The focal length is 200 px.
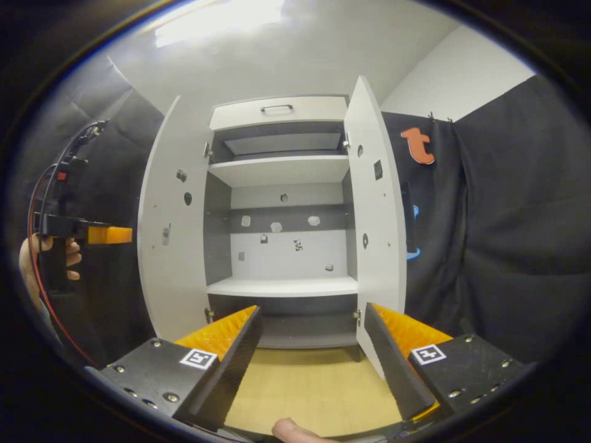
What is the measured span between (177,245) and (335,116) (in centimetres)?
61.4

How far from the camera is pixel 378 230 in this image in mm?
341

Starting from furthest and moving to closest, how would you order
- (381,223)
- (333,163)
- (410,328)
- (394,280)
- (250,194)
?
(250,194), (333,163), (381,223), (394,280), (410,328)

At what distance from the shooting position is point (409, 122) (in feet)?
2.92

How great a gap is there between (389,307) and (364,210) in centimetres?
24.6

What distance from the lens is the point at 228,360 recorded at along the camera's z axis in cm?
7.3

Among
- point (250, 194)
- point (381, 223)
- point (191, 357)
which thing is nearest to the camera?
point (191, 357)

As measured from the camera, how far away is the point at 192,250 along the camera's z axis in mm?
464

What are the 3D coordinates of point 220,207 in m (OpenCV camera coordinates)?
(-0.271, -0.059, 0.668)

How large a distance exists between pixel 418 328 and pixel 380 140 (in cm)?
32.3

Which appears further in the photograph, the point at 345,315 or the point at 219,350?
the point at 345,315

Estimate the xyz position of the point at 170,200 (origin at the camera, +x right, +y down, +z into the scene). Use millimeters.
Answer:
(-282, -55, 375)

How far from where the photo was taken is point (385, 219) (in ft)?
1.00

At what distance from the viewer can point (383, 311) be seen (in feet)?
0.41

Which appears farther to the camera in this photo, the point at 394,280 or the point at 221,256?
the point at 221,256

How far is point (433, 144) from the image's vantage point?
2.736 feet

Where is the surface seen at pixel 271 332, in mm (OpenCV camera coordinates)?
(-98, 458, 610)

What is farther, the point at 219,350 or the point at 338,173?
the point at 338,173

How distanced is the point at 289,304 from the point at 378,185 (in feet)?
2.13

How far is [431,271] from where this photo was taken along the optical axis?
30.59 inches

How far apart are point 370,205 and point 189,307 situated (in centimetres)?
50.0

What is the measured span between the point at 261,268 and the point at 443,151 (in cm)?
115.8

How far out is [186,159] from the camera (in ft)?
1.42
